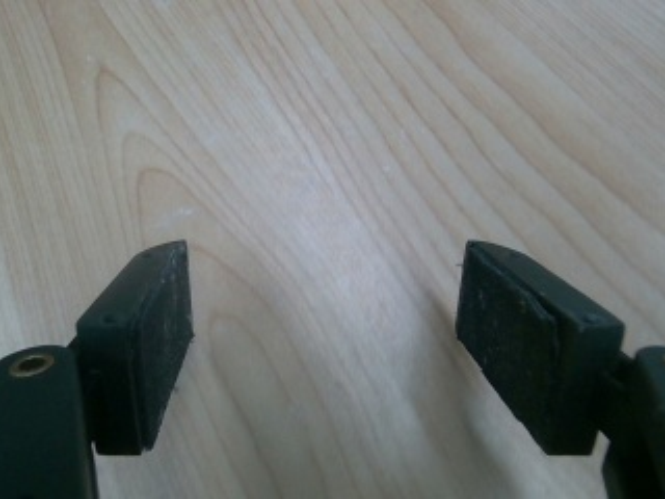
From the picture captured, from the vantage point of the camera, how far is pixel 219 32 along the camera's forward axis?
155 millimetres

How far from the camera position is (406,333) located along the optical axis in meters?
0.114

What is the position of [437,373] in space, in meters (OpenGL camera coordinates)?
(0.025, -0.030, -0.111)

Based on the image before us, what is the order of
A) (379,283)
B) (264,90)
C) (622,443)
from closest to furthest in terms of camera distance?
1. (622,443)
2. (379,283)
3. (264,90)

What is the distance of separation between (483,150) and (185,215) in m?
0.089

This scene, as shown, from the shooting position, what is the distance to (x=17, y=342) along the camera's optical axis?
10.8 cm

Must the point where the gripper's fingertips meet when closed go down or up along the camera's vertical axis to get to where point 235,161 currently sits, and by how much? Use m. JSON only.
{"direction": "up", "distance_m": 0.035}

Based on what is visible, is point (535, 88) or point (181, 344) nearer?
point (181, 344)

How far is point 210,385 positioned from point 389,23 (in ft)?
0.435

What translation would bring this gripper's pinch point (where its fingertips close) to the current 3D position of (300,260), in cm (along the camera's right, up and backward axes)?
(-0.7, 0.5, -0.8)

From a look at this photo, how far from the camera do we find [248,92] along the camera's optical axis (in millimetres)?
144

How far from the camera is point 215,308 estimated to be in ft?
0.374

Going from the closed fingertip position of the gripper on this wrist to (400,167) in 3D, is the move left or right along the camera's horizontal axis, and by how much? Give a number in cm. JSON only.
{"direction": "right", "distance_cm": 2.1}

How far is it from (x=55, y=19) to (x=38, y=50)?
1.6 centimetres

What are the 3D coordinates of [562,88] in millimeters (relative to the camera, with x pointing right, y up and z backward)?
(72, 51, -150)

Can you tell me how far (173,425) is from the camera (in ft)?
0.335

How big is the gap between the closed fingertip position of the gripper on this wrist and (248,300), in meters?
0.021

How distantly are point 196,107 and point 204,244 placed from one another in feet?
0.160

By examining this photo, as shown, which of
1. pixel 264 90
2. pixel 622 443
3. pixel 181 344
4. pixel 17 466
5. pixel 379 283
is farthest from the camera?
pixel 264 90

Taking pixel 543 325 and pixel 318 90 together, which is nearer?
pixel 543 325

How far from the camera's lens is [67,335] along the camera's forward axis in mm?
109

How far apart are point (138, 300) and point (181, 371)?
1.79 inches

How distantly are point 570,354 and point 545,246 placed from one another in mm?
64

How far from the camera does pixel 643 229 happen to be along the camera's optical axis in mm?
130

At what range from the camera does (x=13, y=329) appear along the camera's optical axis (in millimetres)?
109

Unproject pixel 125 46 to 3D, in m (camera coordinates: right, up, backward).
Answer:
(-0.072, 0.071, -0.151)

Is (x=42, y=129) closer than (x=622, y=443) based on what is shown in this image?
No
